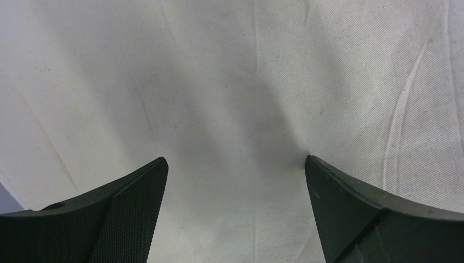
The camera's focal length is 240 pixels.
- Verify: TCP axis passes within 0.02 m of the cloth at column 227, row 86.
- Nope
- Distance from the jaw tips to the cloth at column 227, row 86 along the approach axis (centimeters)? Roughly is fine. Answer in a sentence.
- Ignoring sideways offset, the cloth at column 227, row 86 is ahead of the fingertips along the gripper's axis by 3 cm.
